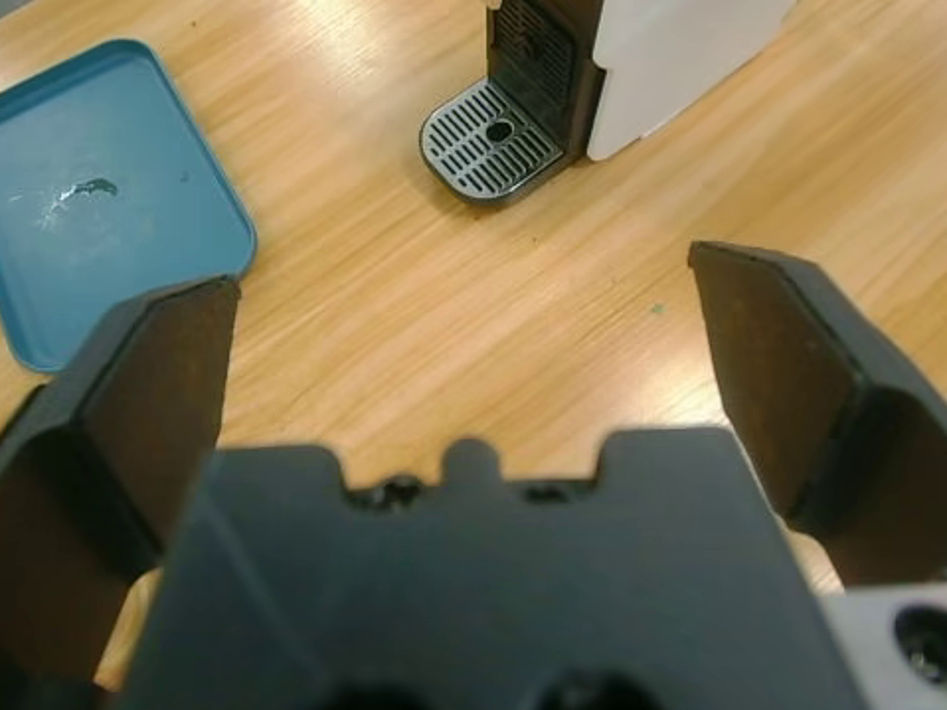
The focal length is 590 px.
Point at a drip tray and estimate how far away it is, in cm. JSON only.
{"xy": [491, 153], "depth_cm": 39.4}
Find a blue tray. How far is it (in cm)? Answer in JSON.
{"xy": [95, 196], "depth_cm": 42.1}
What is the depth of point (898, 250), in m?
0.386
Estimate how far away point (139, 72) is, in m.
0.456
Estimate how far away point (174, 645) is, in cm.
4.4
